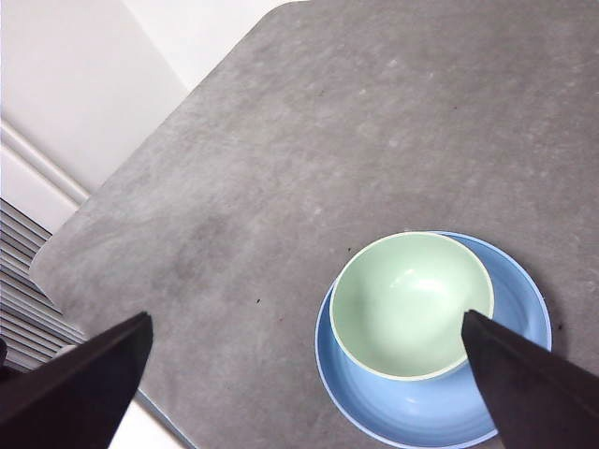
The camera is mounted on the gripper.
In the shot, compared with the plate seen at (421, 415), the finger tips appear higher.
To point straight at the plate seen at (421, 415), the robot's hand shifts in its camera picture down.
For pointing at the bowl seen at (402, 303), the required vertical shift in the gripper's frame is down.
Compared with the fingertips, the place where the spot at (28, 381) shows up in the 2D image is lower.
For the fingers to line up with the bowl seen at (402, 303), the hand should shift 93 mm to the right.
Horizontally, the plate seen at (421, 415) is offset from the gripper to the right.
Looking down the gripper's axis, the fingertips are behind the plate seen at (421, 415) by 165 mm.
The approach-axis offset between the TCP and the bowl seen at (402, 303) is 252 mm.
